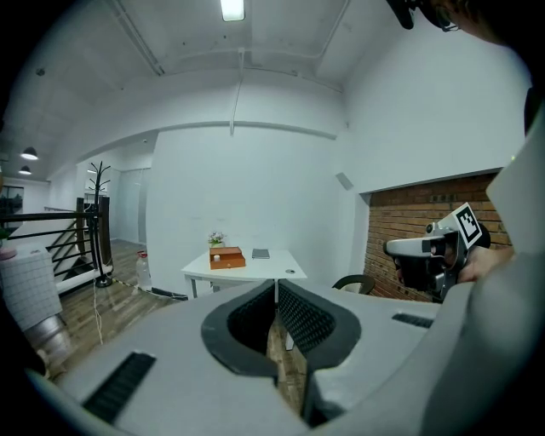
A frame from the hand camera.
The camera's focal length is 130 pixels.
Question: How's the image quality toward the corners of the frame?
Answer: dark, heavy fisheye vignetting

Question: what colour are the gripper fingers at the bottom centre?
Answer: black

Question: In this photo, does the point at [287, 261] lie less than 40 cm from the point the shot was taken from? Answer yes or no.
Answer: No.

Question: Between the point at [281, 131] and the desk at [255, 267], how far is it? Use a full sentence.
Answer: The 3D distance between the desk at [255, 267] and the point at [281, 131] comes to 147 cm.

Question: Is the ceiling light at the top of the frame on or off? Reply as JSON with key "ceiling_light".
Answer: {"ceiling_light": "on"}

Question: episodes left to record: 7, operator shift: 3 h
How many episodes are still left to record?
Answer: There are 7 episodes left to record.

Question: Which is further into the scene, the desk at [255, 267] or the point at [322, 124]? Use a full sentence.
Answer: Of the pair the desk at [255, 267] and the point at [322, 124], the one farther out is the point at [322, 124].

